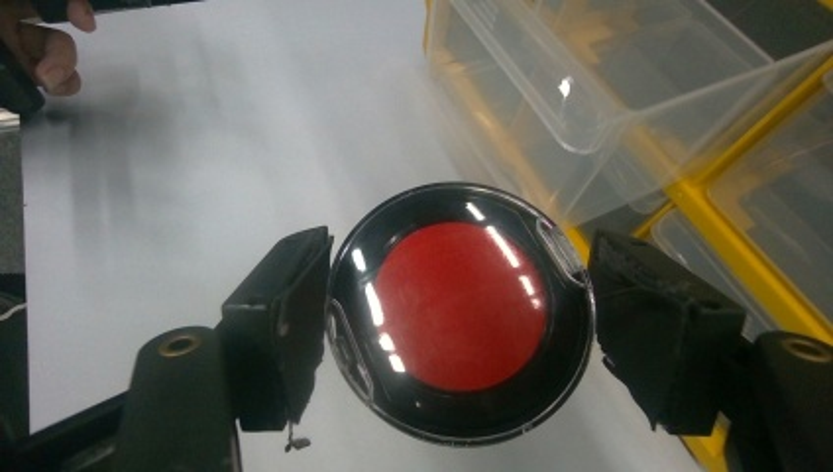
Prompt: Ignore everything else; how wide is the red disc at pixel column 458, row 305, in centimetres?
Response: I'd say 3.2cm.

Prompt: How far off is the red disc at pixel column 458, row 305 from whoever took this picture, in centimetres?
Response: Roughly 8.2cm.

